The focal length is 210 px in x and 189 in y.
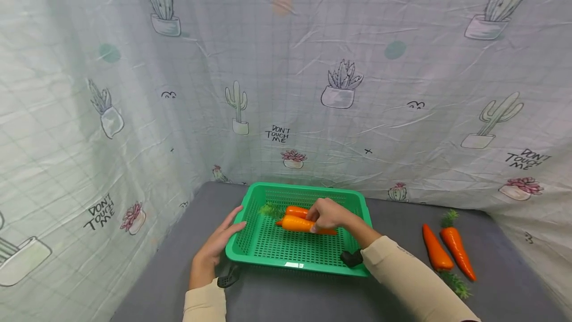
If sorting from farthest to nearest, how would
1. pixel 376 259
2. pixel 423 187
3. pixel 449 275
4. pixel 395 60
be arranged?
pixel 423 187 → pixel 449 275 → pixel 395 60 → pixel 376 259

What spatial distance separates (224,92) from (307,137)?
258 mm

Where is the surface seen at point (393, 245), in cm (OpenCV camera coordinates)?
(19.9, 17.4, 39.7)

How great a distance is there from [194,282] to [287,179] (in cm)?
41.8

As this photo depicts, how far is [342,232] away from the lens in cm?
63.4

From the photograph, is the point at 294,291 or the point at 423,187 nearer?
the point at 294,291

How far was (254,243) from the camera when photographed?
59.6 cm

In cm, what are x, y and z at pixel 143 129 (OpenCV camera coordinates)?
(-35.5, -9.1, 51.5)

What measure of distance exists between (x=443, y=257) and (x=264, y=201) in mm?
514

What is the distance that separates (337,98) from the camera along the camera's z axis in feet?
1.669

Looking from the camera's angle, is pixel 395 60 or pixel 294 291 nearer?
pixel 395 60

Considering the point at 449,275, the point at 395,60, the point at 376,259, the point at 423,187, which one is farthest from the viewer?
the point at 423,187

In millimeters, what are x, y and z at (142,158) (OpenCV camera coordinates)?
(-364, -12, 521)

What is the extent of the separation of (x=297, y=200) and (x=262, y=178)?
0.165 meters

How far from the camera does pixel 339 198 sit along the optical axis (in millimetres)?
640

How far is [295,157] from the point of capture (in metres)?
0.663

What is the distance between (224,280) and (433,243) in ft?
1.803

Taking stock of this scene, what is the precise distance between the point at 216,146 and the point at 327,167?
371mm

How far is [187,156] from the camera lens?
678 mm

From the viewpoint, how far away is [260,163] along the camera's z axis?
0.703 m

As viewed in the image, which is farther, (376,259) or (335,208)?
(335,208)

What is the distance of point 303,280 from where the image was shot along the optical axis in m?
0.525

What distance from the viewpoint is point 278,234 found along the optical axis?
0.625 meters
